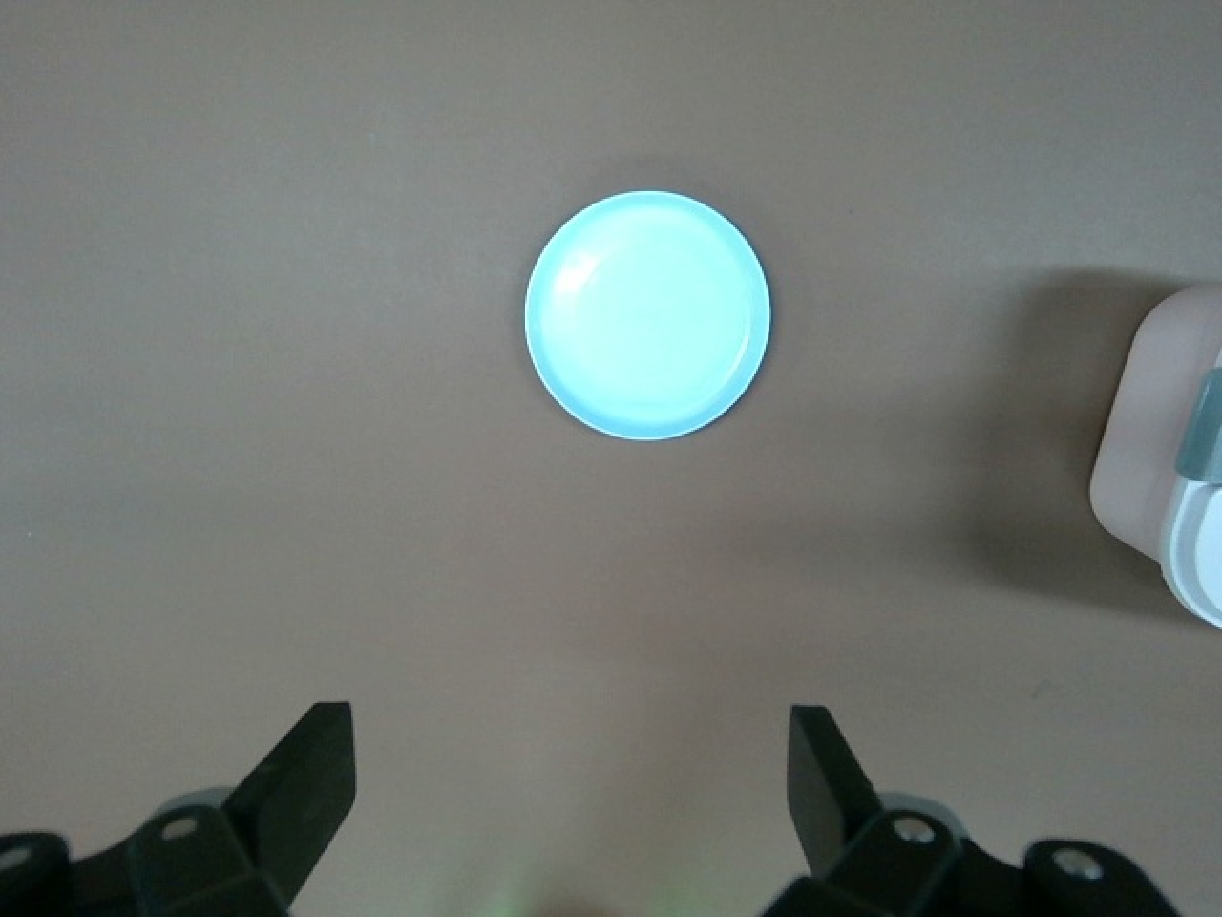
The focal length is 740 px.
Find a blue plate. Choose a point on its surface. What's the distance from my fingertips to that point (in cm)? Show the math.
Where the fingertips would meet: at (570, 746), depth ≈ 16.4 cm
Blue plate: at (646, 295), depth ≈ 56.8 cm
Forward = object depth - fingertip depth = 56.8 - 16.4 = 40.4 cm
Right of the fingertips ≈ 3.3 cm
Down from the fingertips ≈ -19.4 cm
Total distance = √(forward² + right² + down²) = √(40.4² + 3.3² + (-19.4)²) = 44.9 cm
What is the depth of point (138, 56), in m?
0.56
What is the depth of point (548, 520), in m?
0.61
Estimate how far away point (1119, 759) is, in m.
0.62
